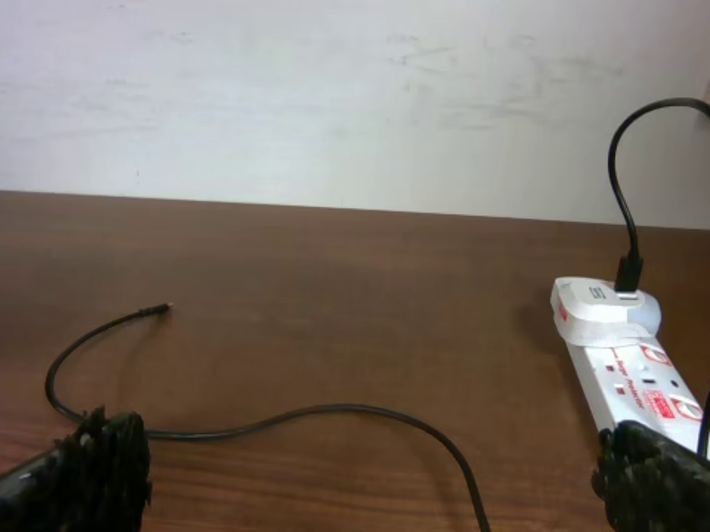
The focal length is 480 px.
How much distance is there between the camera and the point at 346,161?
0.61 metres

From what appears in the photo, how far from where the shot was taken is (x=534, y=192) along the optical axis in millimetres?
596

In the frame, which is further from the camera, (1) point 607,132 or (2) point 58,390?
(1) point 607,132

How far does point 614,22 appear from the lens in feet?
1.63

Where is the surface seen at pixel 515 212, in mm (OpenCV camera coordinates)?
(208, -70, 611)

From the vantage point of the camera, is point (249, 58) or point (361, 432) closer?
point (361, 432)

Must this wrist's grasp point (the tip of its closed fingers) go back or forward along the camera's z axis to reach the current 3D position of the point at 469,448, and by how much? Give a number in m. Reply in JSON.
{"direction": "forward", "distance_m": 0.205}

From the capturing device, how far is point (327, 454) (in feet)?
0.97

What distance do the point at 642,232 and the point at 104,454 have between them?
645mm

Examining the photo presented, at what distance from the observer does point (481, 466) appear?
0.943ft

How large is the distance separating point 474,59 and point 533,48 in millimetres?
65

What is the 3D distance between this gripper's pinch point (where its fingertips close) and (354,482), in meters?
0.21

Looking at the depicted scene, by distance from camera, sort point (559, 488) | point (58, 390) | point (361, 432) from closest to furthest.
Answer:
point (559, 488) < point (361, 432) < point (58, 390)

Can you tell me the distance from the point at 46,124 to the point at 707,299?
2.590 ft

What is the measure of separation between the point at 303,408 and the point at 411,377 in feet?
0.27

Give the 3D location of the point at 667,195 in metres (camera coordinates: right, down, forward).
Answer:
(0.392, -0.088, 0.577)

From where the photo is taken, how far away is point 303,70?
55.9 centimetres

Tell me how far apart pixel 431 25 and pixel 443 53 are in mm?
32

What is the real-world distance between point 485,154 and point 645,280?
230 millimetres

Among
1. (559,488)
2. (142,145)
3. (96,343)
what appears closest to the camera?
(559,488)

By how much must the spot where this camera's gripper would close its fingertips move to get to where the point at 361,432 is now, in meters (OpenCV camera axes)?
(0.000, 0.074, 0.218)

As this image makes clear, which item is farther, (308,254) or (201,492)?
(308,254)

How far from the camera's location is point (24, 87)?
1.999ft

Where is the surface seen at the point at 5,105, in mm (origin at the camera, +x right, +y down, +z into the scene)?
(-439, -202, 623)

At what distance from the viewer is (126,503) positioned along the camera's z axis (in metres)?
0.09

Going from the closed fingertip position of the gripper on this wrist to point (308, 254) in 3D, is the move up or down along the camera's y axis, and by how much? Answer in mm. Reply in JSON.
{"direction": "up", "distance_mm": 47}

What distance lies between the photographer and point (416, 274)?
489 millimetres
